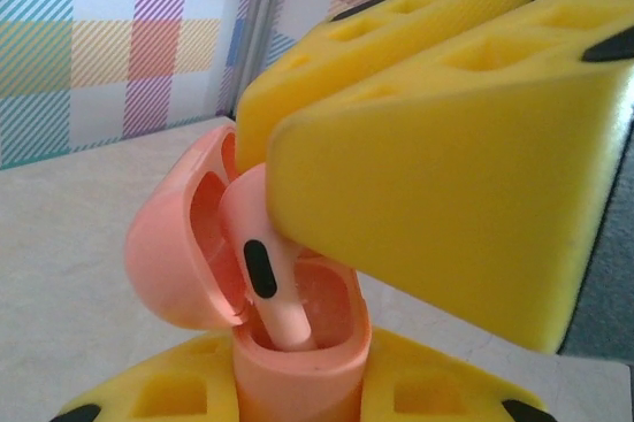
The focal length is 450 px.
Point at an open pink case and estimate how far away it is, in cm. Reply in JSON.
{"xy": [178, 251], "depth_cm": 5.4}
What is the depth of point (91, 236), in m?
0.479
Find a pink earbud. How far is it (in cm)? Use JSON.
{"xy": [275, 304], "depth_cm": 5.9}
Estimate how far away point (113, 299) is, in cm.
42.0
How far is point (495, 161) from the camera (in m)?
0.045
